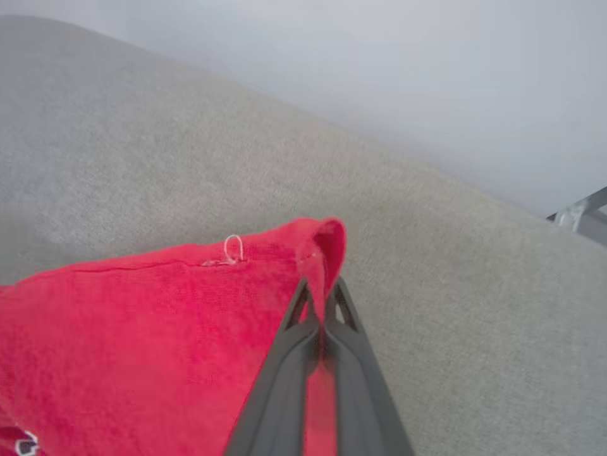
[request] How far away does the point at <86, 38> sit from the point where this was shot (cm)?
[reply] The depth is 39 centimeters.
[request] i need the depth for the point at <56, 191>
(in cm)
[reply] Roughly 30 centimeters.
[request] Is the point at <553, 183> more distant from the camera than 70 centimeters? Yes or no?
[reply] no
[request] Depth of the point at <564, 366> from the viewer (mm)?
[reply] Roughly 217 millimeters from the viewpoint.
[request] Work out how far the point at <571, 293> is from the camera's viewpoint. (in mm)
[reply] Approximately 239 millimeters.
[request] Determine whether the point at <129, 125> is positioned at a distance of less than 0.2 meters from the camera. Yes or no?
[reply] no
